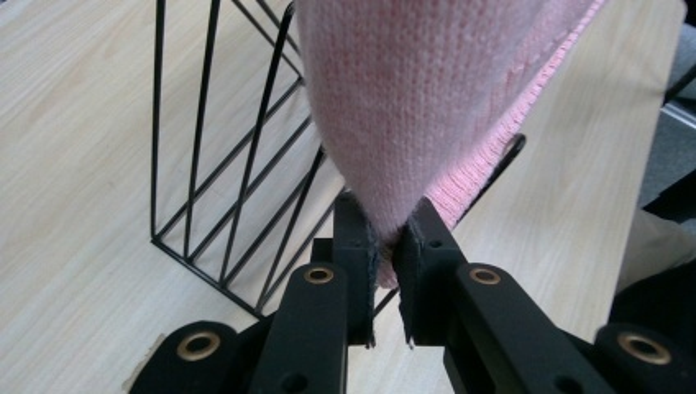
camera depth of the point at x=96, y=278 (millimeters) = 258
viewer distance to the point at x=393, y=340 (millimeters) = 265
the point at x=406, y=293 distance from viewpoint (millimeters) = 86
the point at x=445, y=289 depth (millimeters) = 80
